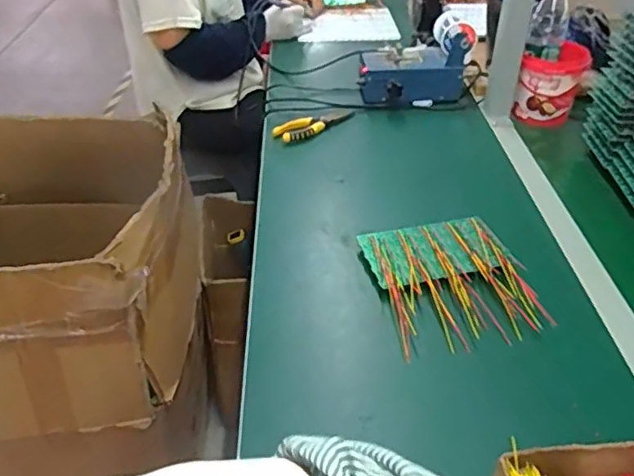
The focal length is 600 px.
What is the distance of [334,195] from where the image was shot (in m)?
0.89

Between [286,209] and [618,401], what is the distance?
1.570 feet

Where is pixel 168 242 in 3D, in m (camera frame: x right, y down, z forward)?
(-0.217, 0.007, 0.873)

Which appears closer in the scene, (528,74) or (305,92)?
(528,74)

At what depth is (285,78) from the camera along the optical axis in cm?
120.9

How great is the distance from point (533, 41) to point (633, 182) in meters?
0.36

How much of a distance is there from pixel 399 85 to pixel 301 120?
0.19 meters

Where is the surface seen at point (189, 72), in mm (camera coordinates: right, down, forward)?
(-287, -373, 1348)

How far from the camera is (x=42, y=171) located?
1.19 metres

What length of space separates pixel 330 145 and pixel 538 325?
1.589 feet

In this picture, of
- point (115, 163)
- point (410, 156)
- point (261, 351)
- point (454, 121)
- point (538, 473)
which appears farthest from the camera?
point (115, 163)

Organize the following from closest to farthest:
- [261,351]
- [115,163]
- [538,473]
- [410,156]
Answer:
[538,473]
[261,351]
[410,156]
[115,163]

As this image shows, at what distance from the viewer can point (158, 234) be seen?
0.83 metres

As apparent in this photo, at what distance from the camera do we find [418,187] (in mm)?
916

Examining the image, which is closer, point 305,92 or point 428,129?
point 428,129

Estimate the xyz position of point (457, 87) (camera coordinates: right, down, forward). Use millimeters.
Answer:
(266, -285, 1135)

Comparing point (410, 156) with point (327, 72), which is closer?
point (410, 156)

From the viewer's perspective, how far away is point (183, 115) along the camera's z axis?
56.04 inches

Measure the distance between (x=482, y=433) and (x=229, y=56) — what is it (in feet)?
3.44

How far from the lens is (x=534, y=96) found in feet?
3.52

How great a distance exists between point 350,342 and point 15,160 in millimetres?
836

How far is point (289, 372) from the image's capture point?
2.060 ft

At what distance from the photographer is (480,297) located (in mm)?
691
